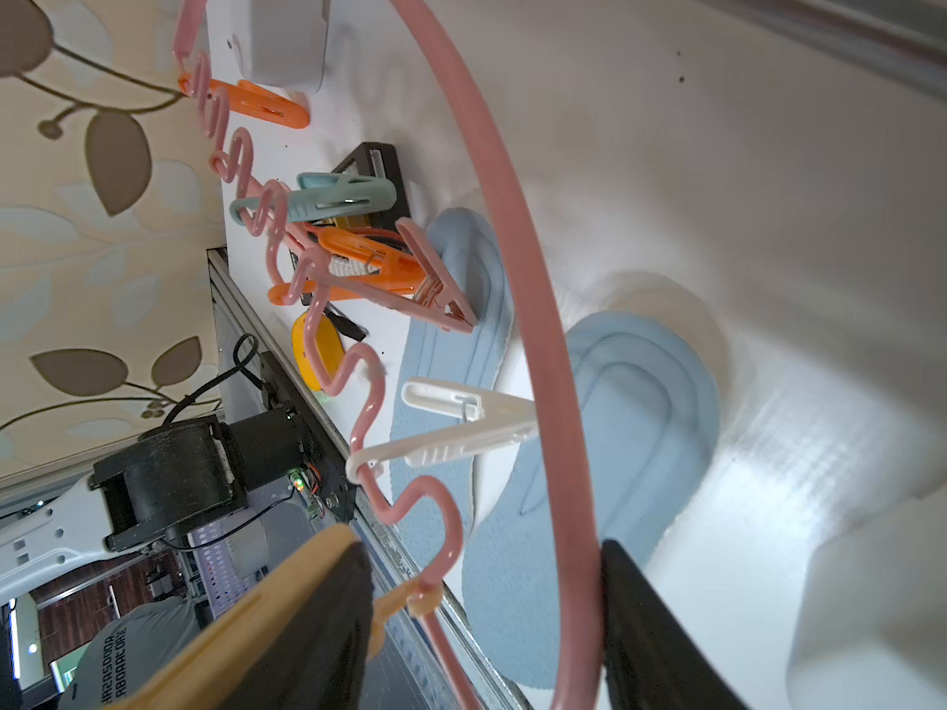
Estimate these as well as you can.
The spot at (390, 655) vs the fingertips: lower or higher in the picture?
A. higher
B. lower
B. lower

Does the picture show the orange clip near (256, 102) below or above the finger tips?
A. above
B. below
A. above

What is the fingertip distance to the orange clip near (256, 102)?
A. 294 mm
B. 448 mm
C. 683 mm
A. 294 mm

